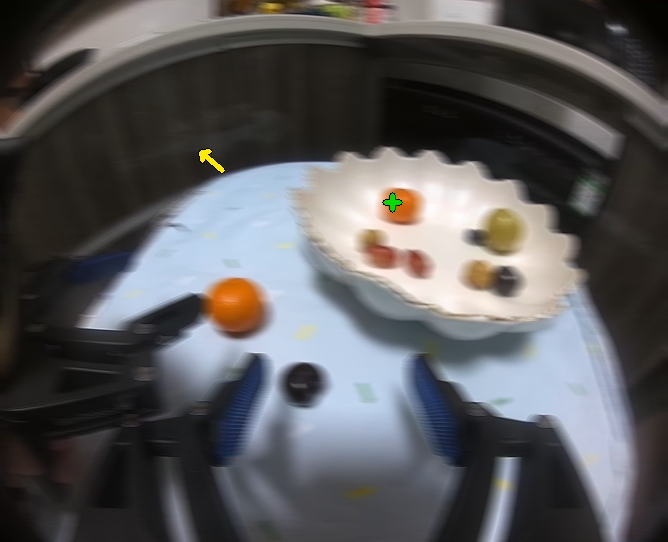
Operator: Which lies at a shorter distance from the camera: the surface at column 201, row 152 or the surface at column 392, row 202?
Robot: the surface at column 392, row 202
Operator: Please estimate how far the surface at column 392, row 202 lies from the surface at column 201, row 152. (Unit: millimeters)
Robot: approx. 454mm
